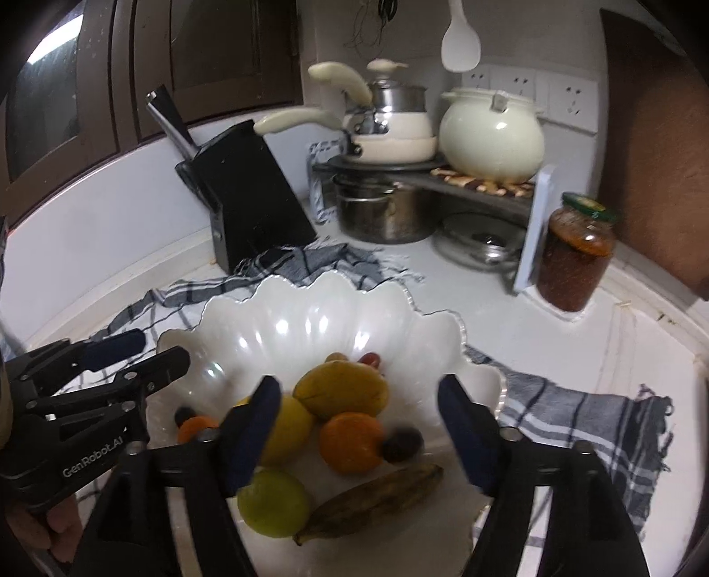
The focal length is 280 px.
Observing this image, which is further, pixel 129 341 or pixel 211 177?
pixel 211 177

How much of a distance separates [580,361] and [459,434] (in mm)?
270

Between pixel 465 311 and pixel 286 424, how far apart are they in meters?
0.249

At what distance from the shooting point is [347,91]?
309 mm

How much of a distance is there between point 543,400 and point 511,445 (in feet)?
0.567

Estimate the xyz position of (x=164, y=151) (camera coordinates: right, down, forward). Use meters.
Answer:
(-0.316, -0.233, 0.339)

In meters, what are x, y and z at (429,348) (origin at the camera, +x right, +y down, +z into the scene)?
(0.061, 0.048, 0.215)

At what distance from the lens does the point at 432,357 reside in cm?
21.1

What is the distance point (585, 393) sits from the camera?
0.187 meters

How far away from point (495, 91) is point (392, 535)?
44.2 centimetres

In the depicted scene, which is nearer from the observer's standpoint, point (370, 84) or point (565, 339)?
point (565, 339)

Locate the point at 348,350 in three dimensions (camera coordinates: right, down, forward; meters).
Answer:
(-0.006, 0.058, 0.255)

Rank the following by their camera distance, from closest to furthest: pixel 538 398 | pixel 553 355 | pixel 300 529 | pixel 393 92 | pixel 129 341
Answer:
1. pixel 300 529
2. pixel 129 341
3. pixel 538 398
4. pixel 553 355
5. pixel 393 92

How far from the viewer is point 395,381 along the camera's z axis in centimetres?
22.7

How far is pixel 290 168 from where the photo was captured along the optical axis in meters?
0.469

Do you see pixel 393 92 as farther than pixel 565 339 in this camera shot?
Yes

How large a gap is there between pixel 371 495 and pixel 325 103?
0.628 metres

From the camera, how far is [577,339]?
0.257 metres

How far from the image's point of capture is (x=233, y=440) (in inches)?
2.83

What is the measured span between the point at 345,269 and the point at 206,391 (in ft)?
0.754

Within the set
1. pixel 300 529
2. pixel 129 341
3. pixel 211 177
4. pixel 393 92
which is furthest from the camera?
pixel 393 92

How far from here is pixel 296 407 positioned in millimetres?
173

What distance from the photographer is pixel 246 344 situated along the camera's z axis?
25.3 cm
